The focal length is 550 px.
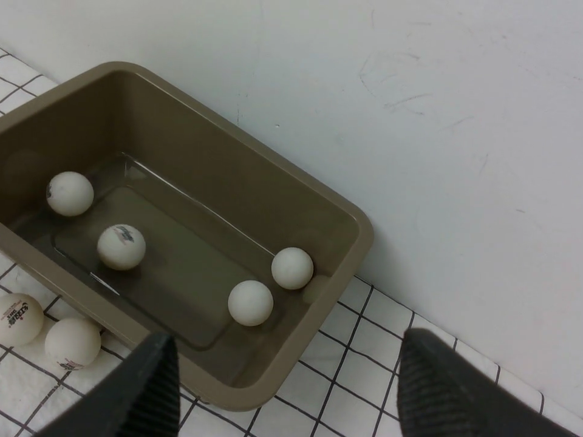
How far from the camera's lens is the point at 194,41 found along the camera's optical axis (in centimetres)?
49.8

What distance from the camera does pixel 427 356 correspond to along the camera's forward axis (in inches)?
4.01

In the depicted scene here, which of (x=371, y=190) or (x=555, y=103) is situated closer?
(x=555, y=103)

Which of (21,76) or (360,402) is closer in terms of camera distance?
(360,402)

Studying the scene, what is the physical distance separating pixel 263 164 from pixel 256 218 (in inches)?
2.48

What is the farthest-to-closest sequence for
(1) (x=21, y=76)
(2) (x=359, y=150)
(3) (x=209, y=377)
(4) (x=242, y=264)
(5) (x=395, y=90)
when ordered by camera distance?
(1) (x=21, y=76)
(4) (x=242, y=264)
(2) (x=359, y=150)
(5) (x=395, y=90)
(3) (x=209, y=377)

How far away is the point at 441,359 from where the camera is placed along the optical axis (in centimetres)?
10.0

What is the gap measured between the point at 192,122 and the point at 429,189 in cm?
22.7

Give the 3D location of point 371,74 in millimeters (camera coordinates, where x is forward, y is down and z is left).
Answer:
(440, -114, -63)

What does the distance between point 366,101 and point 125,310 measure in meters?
0.270

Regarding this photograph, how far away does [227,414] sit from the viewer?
0.443 meters

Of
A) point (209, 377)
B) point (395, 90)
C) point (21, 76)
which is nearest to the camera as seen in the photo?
point (209, 377)

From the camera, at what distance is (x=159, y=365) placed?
0.319ft

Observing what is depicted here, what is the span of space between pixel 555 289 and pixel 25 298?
0.435 meters

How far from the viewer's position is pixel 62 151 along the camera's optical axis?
1.656 feet

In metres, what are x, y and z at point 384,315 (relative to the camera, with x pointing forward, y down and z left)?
(0.564, 0.100, -0.095)

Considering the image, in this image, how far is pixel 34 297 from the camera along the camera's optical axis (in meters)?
0.452

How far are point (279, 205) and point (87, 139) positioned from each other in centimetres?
19.6

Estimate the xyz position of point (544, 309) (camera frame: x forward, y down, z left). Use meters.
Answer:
(0.502, 0.082, -0.226)

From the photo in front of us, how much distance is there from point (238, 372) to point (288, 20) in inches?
11.56

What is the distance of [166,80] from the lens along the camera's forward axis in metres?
0.541

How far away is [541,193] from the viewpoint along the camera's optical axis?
1.435 ft

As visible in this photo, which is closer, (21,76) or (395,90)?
(395,90)
